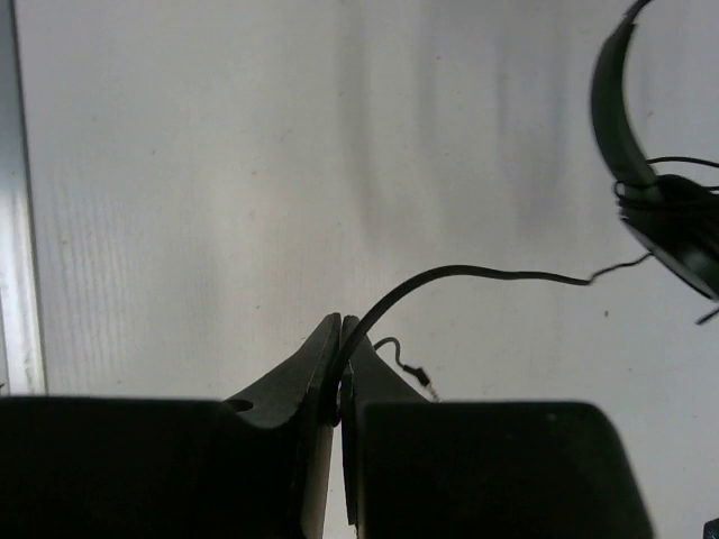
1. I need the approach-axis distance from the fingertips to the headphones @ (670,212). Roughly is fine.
8 cm from the fingertips.
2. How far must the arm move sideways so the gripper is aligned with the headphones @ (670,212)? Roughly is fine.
Estimate: 16 cm right.
